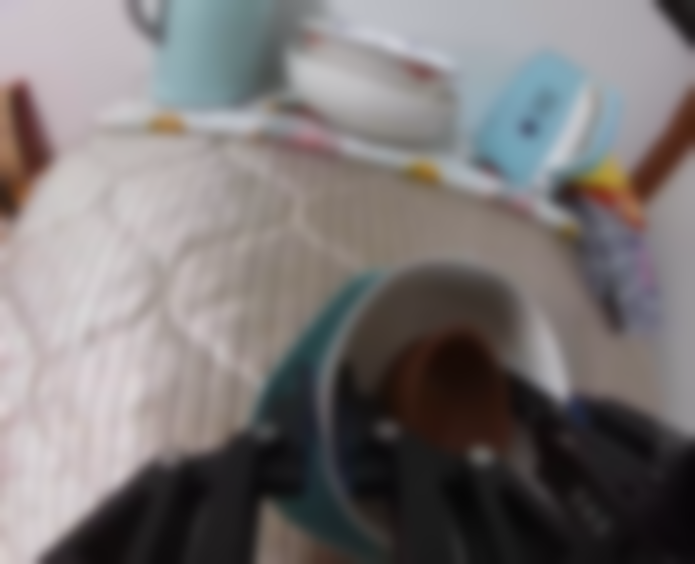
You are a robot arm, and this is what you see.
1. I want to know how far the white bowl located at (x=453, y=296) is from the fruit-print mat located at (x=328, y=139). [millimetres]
Roughly 185 mm in a straight line.
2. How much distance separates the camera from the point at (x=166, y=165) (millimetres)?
The camera is 210 mm from the point at (x=166, y=165).
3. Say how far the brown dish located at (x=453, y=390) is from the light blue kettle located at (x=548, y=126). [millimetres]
It comes to 343 mm.
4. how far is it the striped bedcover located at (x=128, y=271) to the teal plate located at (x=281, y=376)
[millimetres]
I'd say 126 mm.
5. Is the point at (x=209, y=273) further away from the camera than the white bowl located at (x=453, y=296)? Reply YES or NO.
YES.
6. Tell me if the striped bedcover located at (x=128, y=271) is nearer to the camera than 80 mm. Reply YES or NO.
NO.
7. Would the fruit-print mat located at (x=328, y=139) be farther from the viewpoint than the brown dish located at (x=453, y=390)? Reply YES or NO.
YES.
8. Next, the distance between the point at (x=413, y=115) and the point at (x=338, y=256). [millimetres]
Around 144 mm, point to point.
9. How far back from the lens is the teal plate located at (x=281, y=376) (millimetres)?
Roughly 116 mm.
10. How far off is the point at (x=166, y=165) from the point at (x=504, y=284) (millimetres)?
I get 256 mm.
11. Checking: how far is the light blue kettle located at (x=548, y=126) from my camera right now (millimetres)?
Close to 279 mm.
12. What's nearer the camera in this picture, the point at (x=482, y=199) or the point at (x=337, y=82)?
Should be the point at (x=337, y=82).
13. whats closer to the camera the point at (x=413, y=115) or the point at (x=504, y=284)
The closer one is the point at (x=504, y=284).
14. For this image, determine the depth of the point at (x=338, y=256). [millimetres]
Depth: 210 mm.
